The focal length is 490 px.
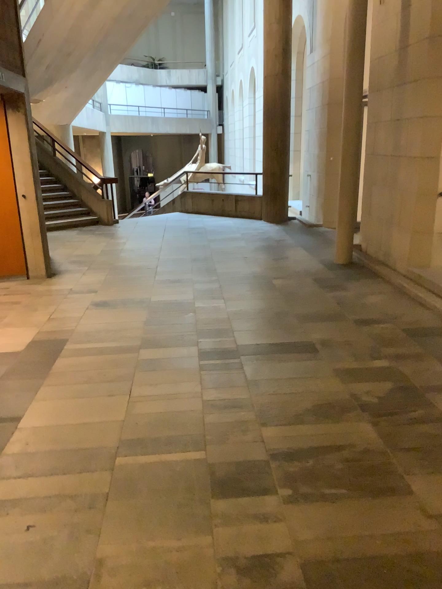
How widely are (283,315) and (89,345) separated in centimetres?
171

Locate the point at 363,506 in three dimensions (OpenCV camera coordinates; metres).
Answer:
(0.61, 0.93, 2.09)

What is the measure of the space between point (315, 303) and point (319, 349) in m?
1.05

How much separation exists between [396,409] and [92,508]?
5.73ft

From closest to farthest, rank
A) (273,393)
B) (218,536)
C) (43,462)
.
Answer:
(218,536), (43,462), (273,393)

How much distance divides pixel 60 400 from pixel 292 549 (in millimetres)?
1765

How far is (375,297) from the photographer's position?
15.9 ft

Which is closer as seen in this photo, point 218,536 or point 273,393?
point 218,536

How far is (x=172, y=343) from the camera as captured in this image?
3.91 m

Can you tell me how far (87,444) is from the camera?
8.46ft

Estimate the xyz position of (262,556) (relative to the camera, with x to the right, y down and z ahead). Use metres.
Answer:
(0.16, 1.01, 1.84)

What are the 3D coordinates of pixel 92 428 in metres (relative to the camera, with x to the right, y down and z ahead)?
(-0.71, 0.78, 2.73)

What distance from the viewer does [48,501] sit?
216 centimetres

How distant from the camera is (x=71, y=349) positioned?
150 inches

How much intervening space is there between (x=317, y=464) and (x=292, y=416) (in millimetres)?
456

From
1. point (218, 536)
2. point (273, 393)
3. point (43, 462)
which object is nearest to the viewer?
point (218, 536)

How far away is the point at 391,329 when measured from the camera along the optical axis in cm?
407

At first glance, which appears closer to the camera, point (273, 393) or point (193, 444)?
point (193, 444)

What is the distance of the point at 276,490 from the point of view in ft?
7.19

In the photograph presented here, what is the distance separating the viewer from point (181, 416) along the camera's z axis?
2832mm

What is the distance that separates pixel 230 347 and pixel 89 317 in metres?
1.47

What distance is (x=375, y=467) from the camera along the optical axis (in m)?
2.35
